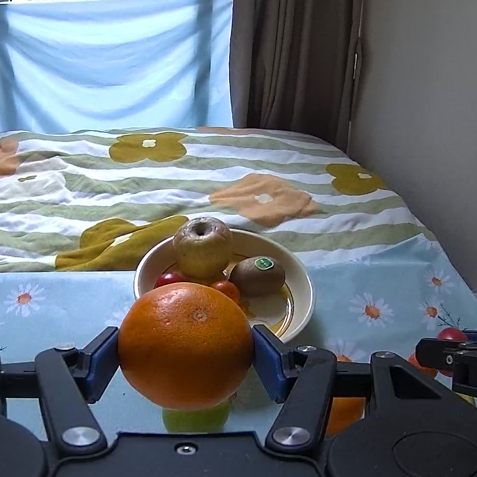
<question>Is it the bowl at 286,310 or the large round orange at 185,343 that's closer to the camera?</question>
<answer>the large round orange</answer>
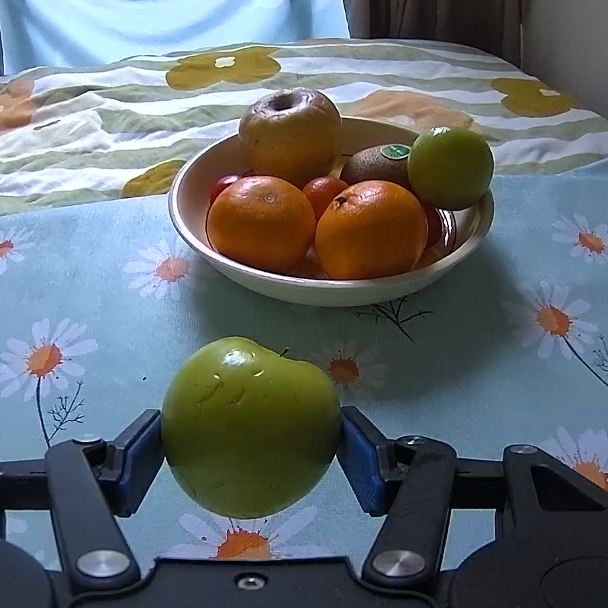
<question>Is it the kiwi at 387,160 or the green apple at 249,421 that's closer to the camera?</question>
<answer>the green apple</answer>
